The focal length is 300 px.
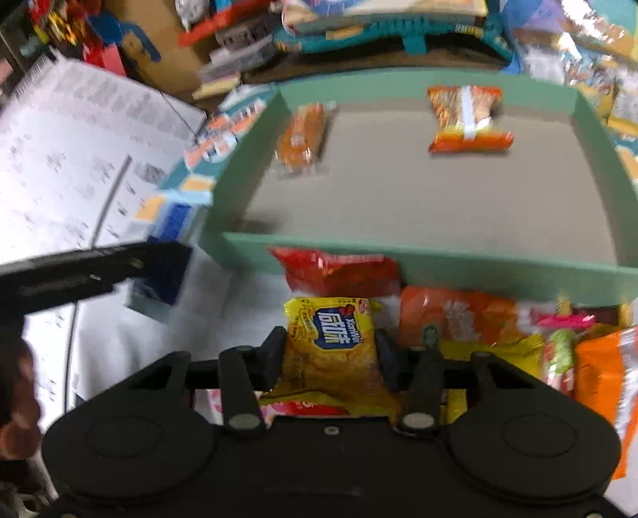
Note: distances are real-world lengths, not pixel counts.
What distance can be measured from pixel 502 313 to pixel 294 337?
0.465 ft

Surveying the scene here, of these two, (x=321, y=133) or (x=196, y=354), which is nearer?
(x=196, y=354)

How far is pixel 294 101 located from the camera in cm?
34.6

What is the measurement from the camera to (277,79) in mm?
472

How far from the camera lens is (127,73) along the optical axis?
52.2 cm

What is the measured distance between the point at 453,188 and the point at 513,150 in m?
0.09

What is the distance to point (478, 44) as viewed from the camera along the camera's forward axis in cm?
34.8

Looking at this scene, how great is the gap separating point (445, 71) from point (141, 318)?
43.3 centimetres

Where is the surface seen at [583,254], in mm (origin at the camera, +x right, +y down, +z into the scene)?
(208, -7, 175)

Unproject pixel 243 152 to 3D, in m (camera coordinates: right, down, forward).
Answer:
(-0.093, -0.119, 0.292)

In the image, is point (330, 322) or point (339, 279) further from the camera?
point (339, 279)

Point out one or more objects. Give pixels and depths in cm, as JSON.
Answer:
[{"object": "blue packet", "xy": [161, 287], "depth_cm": 16.3}, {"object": "tray", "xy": [439, 259], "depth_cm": 16.4}, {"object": "red pack", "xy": [339, 271], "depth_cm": 18.3}, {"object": "yellow snack pack", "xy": [331, 350], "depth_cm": 12.7}]

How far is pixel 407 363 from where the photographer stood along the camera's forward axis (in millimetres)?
92

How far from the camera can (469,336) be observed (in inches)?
6.73

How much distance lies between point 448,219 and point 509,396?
192mm

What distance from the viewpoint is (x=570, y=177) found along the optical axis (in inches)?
8.21

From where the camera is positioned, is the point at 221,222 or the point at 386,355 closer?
the point at 386,355

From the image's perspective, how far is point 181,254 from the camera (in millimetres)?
170
